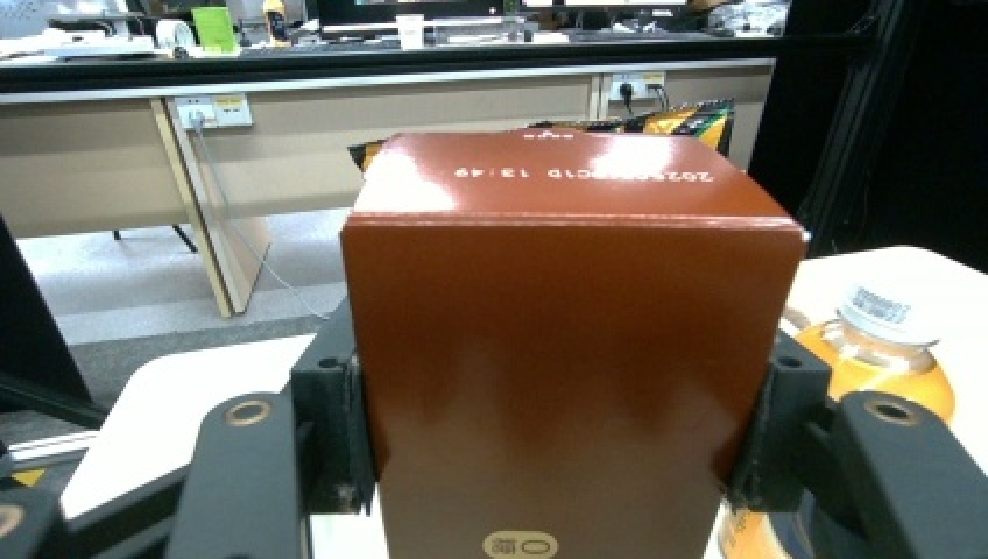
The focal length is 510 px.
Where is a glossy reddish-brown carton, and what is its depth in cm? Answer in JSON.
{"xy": [560, 350], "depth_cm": 6.9}
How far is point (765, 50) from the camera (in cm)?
107.1
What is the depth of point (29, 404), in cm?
100.3
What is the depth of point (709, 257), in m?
0.063
